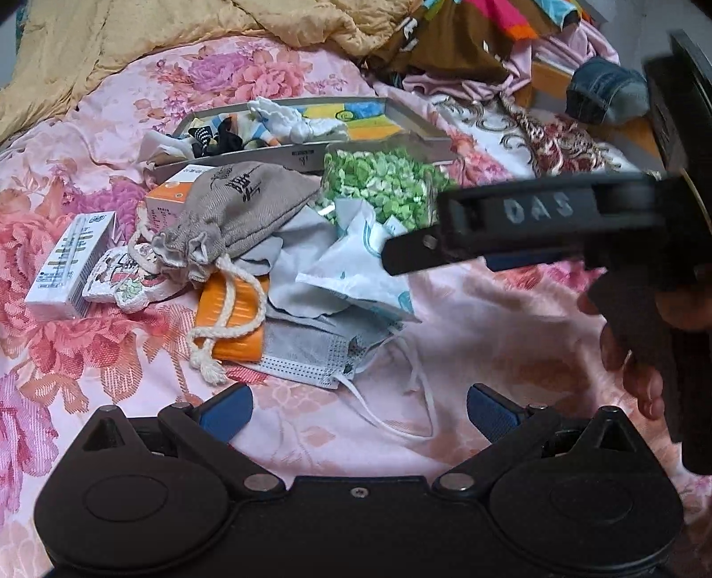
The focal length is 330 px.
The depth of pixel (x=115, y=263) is 0.198 m.
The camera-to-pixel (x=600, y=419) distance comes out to 0.075 m.
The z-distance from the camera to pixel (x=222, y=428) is 0.108 m.
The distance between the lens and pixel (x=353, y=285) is 0.196 m.
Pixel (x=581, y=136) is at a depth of 0.351 m.
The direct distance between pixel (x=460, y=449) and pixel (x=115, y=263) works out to 0.261 m.
